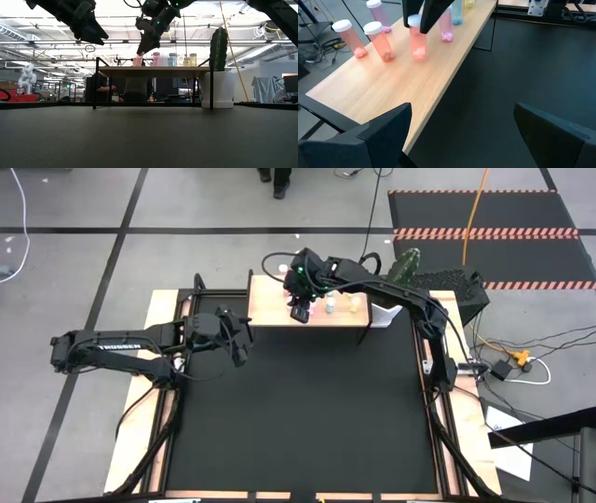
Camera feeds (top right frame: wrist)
To grasp the pink medicine bottle located at [418, 44], the jaws have to slide left.
Looking through the wrist camera, the vertical separation between the gripper's forward line and the pink medicine bottle located at [418, 44] is 36 millimeters up.
The forward distance from the fingertips along the gripper's pointing direction to the pink medicine bottle located at [418, 44] is 128 millimeters.
